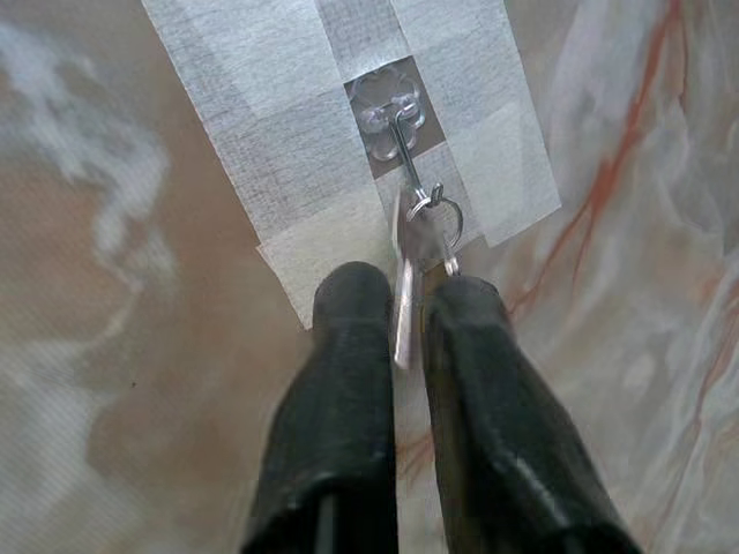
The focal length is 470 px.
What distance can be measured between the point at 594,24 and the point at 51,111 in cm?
15.4

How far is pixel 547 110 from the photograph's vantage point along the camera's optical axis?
14.9 cm

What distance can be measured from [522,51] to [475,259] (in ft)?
0.210

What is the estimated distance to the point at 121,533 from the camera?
0.124 m

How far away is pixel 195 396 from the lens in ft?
0.401

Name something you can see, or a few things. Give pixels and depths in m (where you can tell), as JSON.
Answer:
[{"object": "small ring", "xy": [438, 215]}, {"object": "silver key", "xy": [404, 274], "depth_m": 0.140}]

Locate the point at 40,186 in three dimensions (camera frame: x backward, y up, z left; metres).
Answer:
(-0.094, 0.019, 0.066)

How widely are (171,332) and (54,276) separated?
0.028 m

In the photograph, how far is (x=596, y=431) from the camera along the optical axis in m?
0.225

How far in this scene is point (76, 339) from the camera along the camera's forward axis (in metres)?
0.105

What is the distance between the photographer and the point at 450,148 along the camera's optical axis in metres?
0.135

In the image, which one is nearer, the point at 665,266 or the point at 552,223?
the point at 552,223

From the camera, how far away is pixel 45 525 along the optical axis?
0.114 metres

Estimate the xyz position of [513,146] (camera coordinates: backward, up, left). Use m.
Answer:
(-0.146, 0.042, -0.046)

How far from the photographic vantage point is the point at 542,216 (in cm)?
16.2

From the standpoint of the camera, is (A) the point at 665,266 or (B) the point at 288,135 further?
(A) the point at 665,266

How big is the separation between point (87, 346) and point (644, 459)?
0.925ft

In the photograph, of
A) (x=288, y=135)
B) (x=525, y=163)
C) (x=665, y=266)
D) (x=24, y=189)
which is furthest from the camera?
(x=665, y=266)
